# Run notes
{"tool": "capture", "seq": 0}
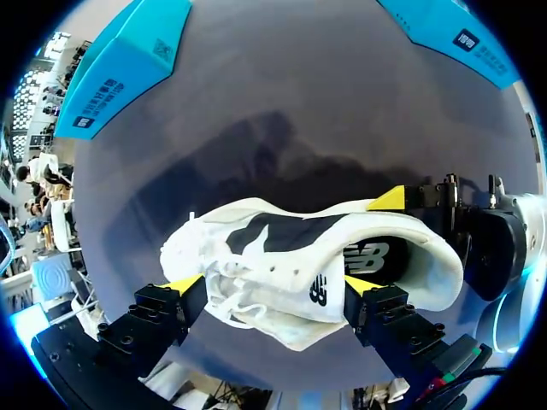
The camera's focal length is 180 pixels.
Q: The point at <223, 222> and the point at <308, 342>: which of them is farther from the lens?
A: the point at <223, 222>
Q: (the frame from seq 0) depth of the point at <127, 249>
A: 270 millimeters
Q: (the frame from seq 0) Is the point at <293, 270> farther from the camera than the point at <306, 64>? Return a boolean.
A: false
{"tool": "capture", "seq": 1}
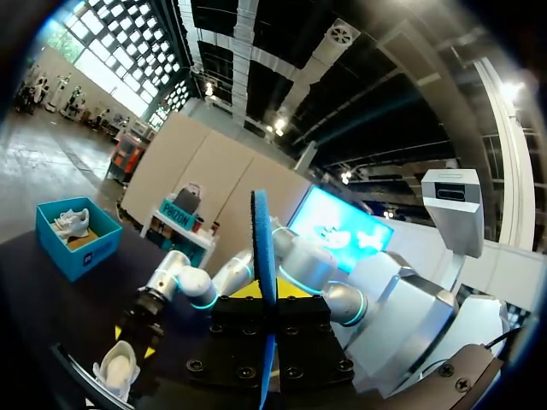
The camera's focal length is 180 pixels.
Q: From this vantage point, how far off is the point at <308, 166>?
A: 7442 millimeters
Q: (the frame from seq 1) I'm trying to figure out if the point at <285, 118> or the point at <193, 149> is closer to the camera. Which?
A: the point at <193, 149>
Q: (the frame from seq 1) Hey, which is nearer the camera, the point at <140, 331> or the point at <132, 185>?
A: the point at <140, 331>
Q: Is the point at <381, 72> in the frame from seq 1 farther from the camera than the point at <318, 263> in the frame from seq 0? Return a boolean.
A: true
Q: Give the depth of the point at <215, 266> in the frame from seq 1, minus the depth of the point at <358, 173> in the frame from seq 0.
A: 2034 millimeters
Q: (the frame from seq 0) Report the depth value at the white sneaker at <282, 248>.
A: 115 millimeters
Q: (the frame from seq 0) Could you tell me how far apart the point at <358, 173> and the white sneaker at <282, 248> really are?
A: 122 millimeters
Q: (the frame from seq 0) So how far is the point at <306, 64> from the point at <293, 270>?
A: 229 millimeters
